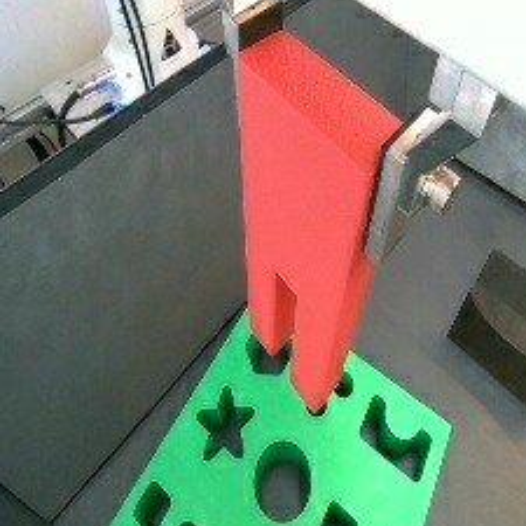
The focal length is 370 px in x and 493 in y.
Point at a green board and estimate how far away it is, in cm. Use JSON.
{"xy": [230, 382], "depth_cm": 37.7}
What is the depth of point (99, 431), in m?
0.382
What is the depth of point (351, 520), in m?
0.324
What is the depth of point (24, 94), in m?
0.766
